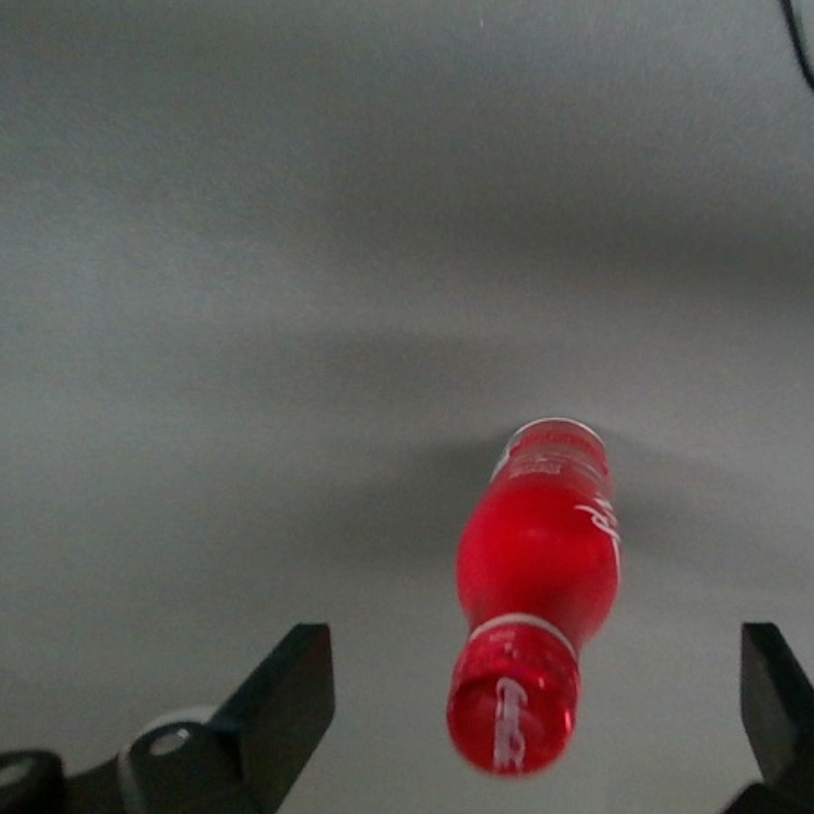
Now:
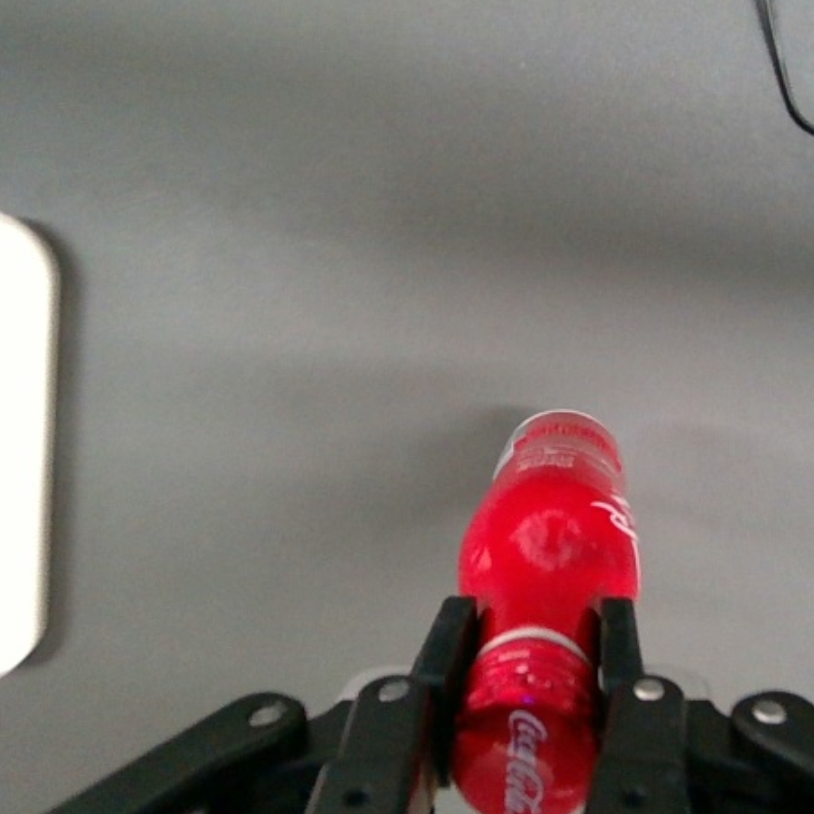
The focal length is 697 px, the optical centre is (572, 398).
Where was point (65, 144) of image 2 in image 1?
out of view
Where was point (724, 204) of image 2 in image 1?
[728, 191]
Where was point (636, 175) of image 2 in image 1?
[621, 157]
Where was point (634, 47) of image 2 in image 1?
[617, 0]
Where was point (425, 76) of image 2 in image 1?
[364, 38]
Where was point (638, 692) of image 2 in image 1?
on the gripper
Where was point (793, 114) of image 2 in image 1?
[811, 80]
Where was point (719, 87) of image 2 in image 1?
[721, 48]
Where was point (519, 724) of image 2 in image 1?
moved
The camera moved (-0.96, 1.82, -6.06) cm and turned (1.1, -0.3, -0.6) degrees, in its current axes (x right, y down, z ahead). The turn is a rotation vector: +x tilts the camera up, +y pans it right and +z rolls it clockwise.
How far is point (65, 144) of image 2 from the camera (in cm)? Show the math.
Match in image 1: out of view, so can't triangulate
Estimated depth: about 36.4 cm
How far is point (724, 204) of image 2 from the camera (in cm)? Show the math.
Match in image 1: (728, 191)
Lens distortion: small
Corrected for the turn = (728, 191) rotated by (-1.1, 0.3, 0.6) degrees = (733, 207)
Disparity in x = 733 - 724 = 9 px, too small to triangulate
Estimated depth: about 36.2 cm
